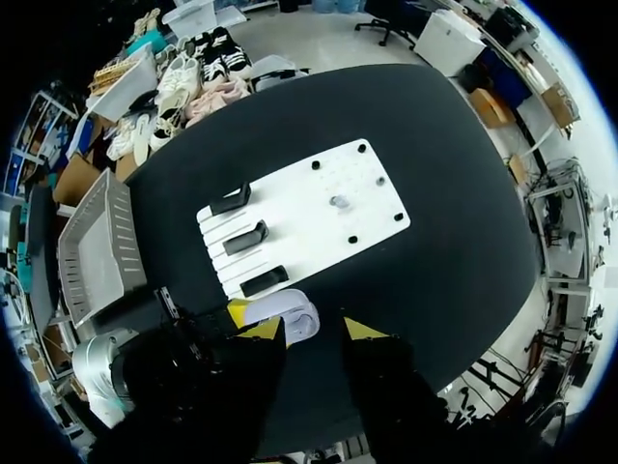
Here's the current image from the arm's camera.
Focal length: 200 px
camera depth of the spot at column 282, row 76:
858 mm
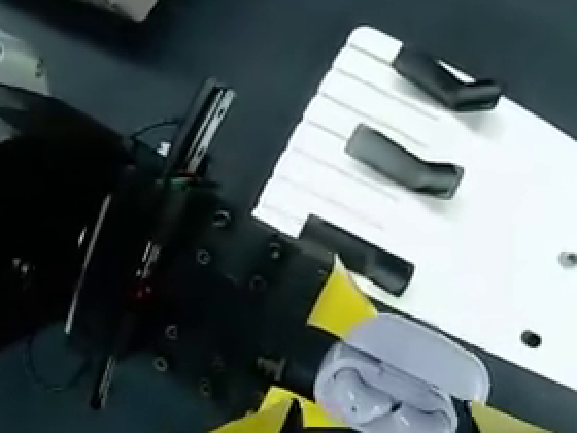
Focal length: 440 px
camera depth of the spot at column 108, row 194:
141 mm
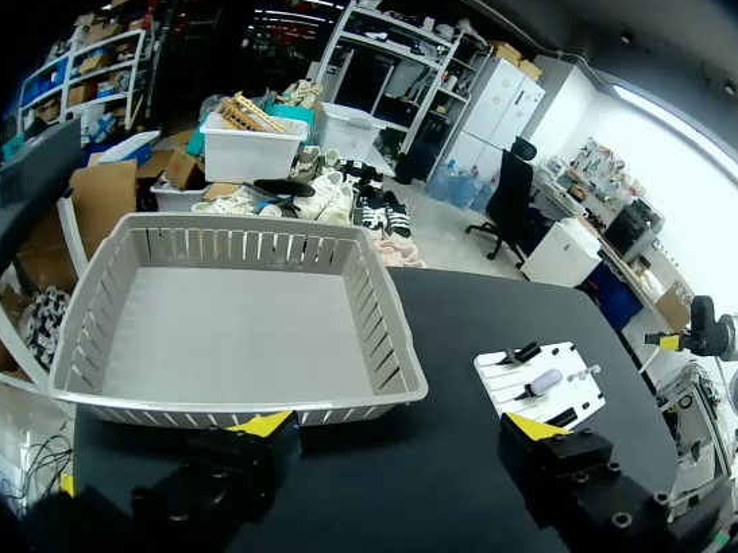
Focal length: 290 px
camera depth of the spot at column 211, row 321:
292 mm
